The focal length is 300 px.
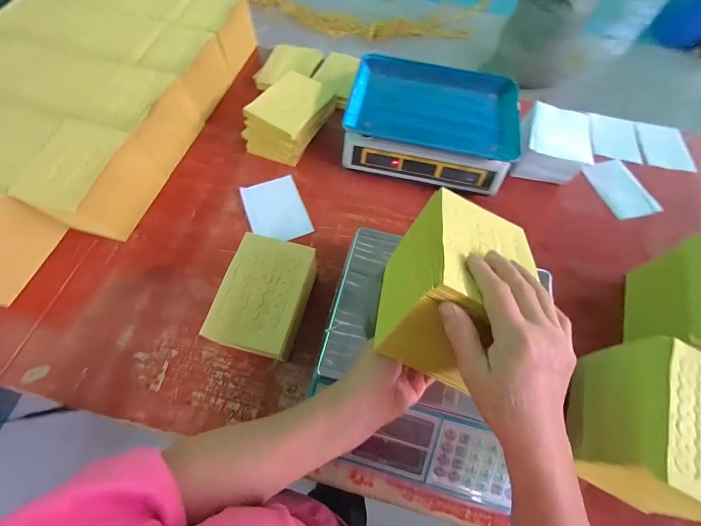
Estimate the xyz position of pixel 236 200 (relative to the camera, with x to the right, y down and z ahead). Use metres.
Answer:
(-0.228, -0.125, 0.604)

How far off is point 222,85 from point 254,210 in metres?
0.355

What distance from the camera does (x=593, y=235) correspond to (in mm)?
599

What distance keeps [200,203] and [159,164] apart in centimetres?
10.1

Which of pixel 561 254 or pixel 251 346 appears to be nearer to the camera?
pixel 251 346

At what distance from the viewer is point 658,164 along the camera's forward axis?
685 millimetres

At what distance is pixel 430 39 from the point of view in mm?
2184

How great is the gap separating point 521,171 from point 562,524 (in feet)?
1.926

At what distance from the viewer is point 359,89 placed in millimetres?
578

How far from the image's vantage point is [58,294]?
20.18 inches

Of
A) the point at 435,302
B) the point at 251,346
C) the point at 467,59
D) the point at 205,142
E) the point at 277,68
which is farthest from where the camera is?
the point at 467,59

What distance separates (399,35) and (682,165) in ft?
7.118

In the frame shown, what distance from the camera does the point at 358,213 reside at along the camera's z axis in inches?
23.57

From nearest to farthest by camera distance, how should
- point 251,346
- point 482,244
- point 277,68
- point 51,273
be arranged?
point 482,244 → point 251,346 → point 51,273 → point 277,68

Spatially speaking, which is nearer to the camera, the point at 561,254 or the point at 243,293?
the point at 243,293

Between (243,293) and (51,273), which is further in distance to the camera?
(51,273)

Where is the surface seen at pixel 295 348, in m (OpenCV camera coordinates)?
(-0.089, 0.139, 0.490)

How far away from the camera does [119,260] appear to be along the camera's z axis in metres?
0.540

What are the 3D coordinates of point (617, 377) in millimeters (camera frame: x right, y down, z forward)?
(353, 151, 398)

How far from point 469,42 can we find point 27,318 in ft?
8.694

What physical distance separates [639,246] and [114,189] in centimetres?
97.1

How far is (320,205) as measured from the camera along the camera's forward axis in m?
0.598

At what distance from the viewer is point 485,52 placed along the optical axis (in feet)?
6.664
